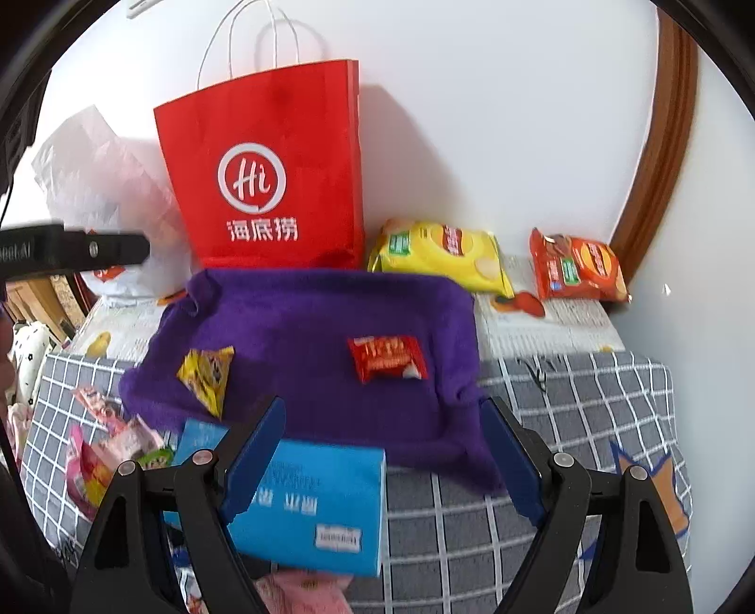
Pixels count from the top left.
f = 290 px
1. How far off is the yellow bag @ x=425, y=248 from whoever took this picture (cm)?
36.0
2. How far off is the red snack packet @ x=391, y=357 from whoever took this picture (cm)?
26.6
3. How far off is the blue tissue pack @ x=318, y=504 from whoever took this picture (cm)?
14.5
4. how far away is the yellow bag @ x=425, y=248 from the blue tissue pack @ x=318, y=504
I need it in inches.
12.1
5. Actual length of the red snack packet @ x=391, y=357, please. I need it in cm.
6.6
